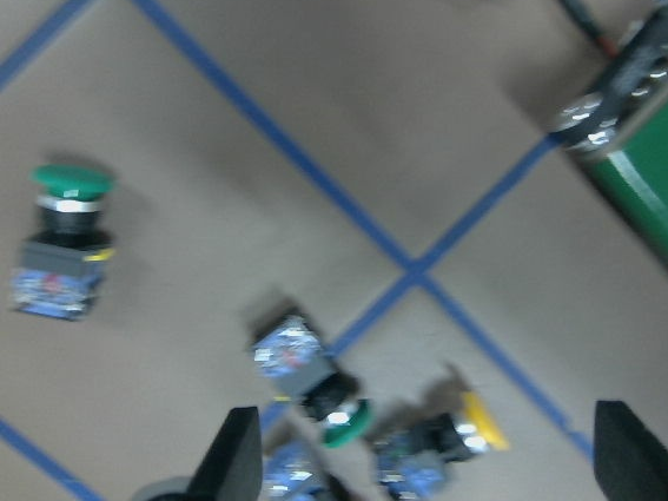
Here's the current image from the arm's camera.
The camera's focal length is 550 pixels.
Straight-line range from the fingertips to the green button located at [66, 182]: 21.8 cm.
